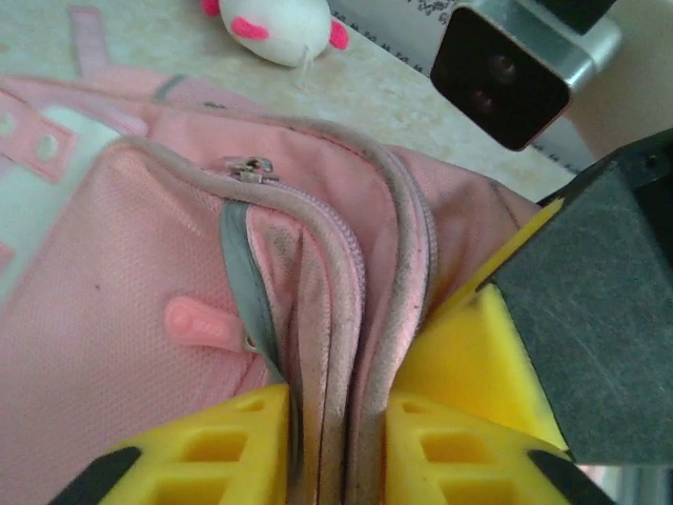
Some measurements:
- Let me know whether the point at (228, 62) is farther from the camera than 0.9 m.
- no
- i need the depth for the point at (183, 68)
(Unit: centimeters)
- 41.7 cm
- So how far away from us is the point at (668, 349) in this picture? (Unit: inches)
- 3.0 in
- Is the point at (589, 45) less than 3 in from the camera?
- no
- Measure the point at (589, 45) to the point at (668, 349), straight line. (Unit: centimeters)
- 7.5 cm
